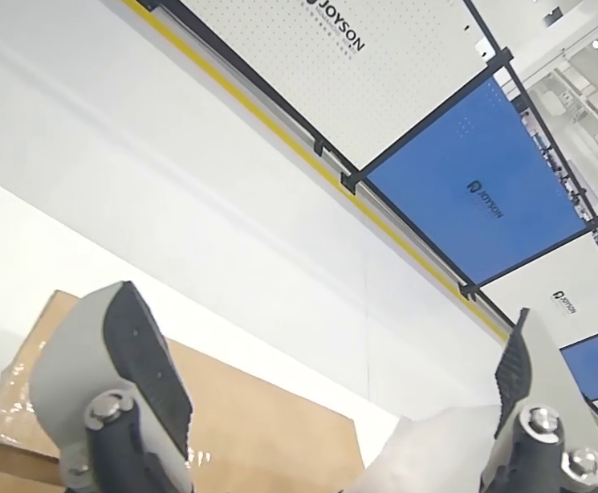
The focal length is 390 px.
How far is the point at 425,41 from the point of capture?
6.438 ft

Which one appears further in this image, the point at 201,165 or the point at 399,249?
the point at 399,249

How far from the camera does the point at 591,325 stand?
3146 mm

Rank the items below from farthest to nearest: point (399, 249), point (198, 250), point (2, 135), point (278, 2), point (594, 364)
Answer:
1. point (594, 364)
2. point (399, 249)
3. point (278, 2)
4. point (198, 250)
5. point (2, 135)

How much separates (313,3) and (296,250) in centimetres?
118.4

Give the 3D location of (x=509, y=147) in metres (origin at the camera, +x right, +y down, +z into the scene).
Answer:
(1.239, -0.590, 2.235)

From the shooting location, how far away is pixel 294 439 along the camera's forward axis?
32.2 cm

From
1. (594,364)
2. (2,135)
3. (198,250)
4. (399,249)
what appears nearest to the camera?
(2,135)

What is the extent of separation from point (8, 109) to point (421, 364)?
6.841 feet

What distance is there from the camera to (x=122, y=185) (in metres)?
1.364

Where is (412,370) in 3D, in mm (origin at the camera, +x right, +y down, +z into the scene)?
(624, 676, 1999)

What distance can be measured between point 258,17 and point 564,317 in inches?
128.59

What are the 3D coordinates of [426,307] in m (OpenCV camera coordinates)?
(0.858, 0.403, 2.494)

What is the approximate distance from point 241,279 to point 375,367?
0.799 metres

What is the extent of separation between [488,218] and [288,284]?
1667 mm

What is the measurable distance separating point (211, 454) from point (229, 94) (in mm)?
2152

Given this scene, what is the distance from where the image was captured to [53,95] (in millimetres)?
1357

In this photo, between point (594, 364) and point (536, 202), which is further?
point (594, 364)

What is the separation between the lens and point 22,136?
119.5 centimetres

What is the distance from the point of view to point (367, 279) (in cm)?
216.2

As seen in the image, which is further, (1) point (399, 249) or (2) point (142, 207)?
(1) point (399, 249)

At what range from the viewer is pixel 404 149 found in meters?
2.362

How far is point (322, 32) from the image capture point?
2.029m
